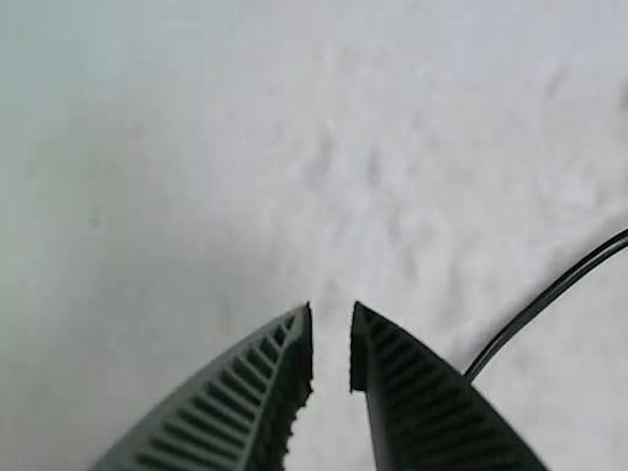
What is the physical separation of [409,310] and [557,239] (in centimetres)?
5.8

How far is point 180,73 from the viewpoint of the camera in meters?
0.241

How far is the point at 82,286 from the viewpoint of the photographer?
8.61 inches

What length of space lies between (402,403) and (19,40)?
253 millimetres

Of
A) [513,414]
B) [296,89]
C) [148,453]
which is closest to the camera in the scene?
[148,453]

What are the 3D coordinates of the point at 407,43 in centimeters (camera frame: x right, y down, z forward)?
(3.8, -7.9, 22.5)

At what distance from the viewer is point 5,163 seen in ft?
0.795

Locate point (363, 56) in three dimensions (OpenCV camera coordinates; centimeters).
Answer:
(2.0, -7.4, 22.7)

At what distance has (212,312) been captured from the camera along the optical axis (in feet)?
0.676

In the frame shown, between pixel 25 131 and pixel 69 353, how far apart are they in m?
0.100

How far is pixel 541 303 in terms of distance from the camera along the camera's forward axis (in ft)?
0.602

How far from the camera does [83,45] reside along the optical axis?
25.5cm

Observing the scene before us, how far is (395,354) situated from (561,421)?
95 millimetres

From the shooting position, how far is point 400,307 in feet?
0.638

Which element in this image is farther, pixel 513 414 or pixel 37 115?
pixel 37 115

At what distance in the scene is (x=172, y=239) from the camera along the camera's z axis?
218 mm

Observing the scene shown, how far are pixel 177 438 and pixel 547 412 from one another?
0.132 metres

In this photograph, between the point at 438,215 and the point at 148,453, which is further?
the point at 438,215

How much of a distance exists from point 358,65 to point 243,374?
0.157 meters

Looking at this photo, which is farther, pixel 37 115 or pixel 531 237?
pixel 37 115

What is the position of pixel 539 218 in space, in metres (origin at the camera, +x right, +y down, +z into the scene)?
(0.080, -0.006, 0.195)

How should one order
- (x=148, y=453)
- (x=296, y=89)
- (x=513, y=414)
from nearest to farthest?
(x=148, y=453) < (x=513, y=414) < (x=296, y=89)

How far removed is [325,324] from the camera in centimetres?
19.7
